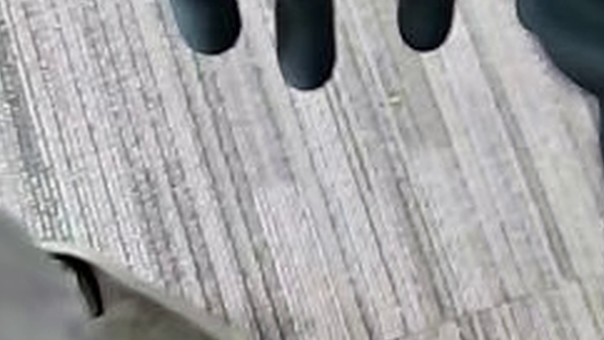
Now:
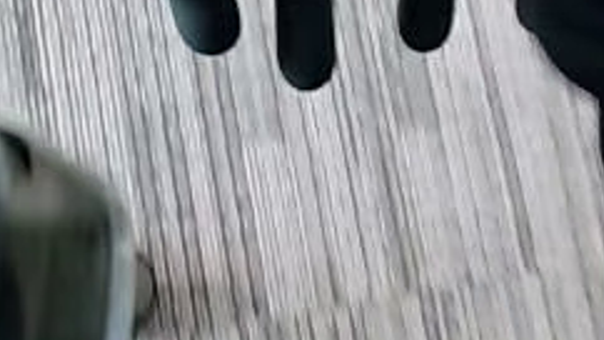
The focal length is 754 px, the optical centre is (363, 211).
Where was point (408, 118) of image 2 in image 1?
[416, 138]
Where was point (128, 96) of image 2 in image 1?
[130, 160]
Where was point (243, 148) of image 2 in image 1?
[253, 195]
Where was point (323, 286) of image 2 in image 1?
[355, 326]
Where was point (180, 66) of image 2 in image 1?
[179, 123]
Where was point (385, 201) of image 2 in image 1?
[406, 226]
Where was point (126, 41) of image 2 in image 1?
[120, 105]
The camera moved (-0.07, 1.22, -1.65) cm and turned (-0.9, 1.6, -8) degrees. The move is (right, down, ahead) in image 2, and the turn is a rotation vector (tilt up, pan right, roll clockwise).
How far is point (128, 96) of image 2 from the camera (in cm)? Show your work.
Match in image 1: (130, 160)
Lens distortion: small
With the camera's turn undone = (130, 160) rotated by (0.9, -1.6, 8) degrees = (117, 114)
Disparity in y = 114 − 96 = 18 px
Pixels from centre = 114 − 211 = -97 px
Depth = (focal length × move down − pixels from centre × move ahead) / disparity = (754 × 1.22 − (-97) × (-1.65)) / 18 = (919.88 − 160.05) / 18 = 759.83 / 18 = 42.2 cm
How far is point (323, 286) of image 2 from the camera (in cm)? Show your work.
Match in image 1: (355, 326)
Lens distortion: small
With the camera's turn undone = (355, 326) rotated by (0.9, -1.6, 8) degrees = (319, 310)
Disparity in y = 310 − 286 = 24 px
Pixels from centre = 310 − 211 = 99 px
Depth = (focal length × move down − pixels from centre × move ahead) / disparity = (754 × 1.22 − 99 × (-1.65)) / 24 = (919.88 − (-163.35)) / 24 = 1083.23 / 24 = 45.1 cm
